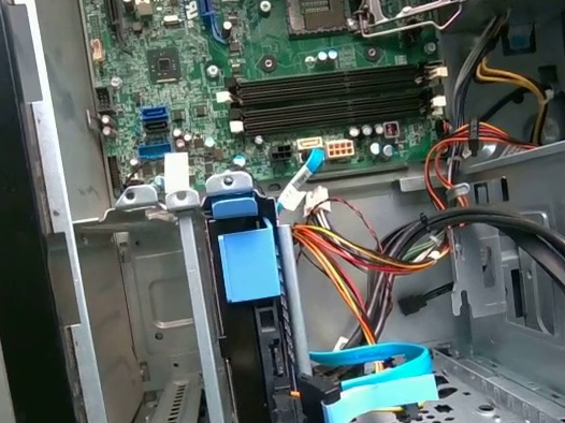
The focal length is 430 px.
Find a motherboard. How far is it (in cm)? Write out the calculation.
Position in the image: (241, 78)
Edges: (96, 89), (434, 89)
Size in the image = 434 - 96 = 338 px
Physical size: about 22.8 cm
Distance from the camera = focal length * physical size / size in the image = 430 * 22.8 / 338 = 29.0 cm
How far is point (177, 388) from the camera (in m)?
0.288
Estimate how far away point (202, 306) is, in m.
0.162
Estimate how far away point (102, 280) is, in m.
0.255
